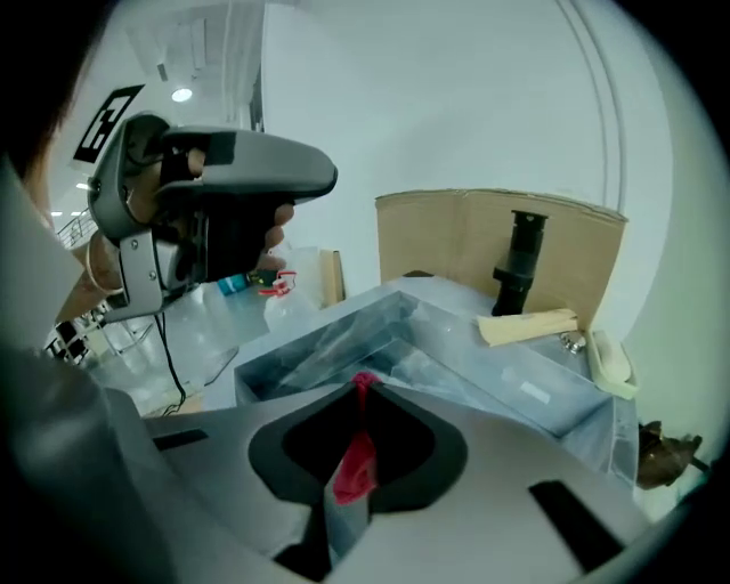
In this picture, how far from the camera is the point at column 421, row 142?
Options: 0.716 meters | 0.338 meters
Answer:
0.338 meters
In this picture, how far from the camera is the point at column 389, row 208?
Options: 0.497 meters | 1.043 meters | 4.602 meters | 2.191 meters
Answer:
0.497 meters
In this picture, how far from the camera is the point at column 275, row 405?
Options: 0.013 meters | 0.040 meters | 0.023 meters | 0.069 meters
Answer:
0.069 meters
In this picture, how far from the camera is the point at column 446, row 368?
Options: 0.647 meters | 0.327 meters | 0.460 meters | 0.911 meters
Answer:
0.327 meters
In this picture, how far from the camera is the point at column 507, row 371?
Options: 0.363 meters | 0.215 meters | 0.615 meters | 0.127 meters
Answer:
0.215 meters
